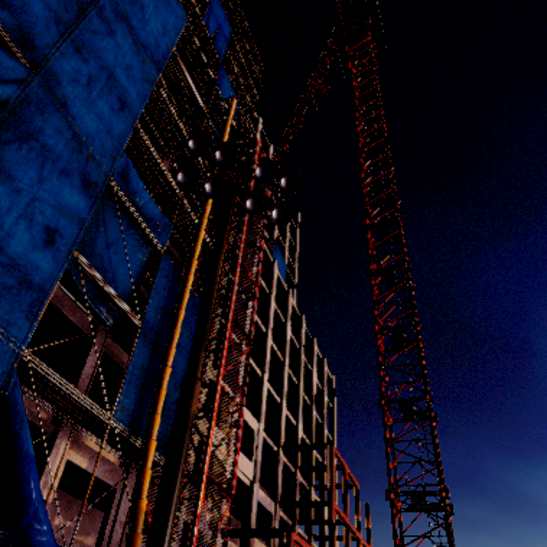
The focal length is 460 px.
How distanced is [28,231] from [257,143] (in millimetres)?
22653

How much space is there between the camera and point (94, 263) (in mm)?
16104

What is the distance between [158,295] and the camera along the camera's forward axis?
18.7 metres

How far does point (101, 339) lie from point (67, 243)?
4.68 m

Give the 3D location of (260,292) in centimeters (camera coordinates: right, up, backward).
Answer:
(-121, -170, -3867)

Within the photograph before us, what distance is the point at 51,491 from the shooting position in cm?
1324

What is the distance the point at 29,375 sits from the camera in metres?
12.7

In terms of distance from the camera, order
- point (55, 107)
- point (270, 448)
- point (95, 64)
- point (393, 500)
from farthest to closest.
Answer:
point (270, 448) > point (393, 500) > point (95, 64) > point (55, 107)

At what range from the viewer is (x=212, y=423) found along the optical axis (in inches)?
723

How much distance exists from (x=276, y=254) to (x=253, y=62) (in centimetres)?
2449

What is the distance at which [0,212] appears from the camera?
12113mm

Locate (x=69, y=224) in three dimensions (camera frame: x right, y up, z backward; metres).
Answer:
(-6.58, 1.54, -14.60)

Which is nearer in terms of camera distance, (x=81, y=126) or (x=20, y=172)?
(x=20, y=172)

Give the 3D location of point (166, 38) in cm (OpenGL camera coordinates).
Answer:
(-570, 1219, -2501)

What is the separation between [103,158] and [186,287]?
6.26 meters

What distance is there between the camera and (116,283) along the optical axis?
17.0 m

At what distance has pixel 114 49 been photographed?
64.6 feet

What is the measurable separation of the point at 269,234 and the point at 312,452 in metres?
29.3

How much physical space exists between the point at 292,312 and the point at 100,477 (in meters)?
32.0

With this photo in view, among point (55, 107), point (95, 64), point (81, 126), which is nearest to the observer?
point (55, 107)

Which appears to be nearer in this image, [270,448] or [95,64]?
[95,64]

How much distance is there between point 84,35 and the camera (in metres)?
17.8

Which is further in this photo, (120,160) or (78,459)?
(120,160)
